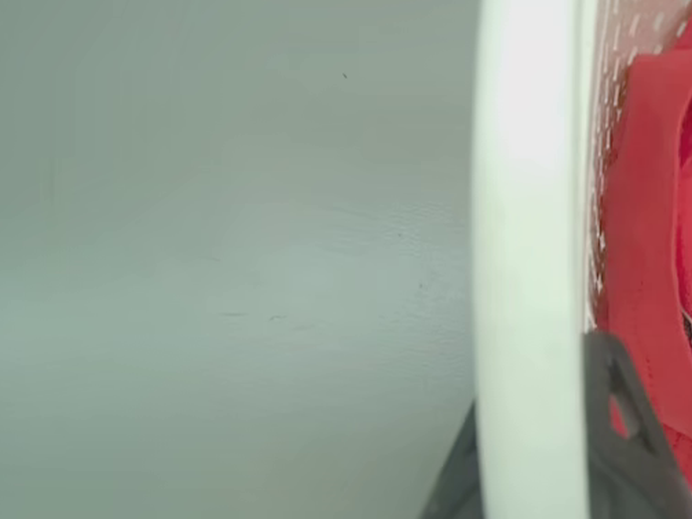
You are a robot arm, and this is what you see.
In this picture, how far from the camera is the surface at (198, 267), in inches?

Roughly 15.9 inches.

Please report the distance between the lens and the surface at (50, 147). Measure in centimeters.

Its depth is about 41.5 centimeters.

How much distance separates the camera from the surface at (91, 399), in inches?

Around 16.1 inches.

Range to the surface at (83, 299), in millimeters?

The surface at (83, 299) sits about 411 millimeters away.

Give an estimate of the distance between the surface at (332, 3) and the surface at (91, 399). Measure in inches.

Around 9.8 inches.

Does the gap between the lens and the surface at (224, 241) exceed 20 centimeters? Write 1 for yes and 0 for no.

1

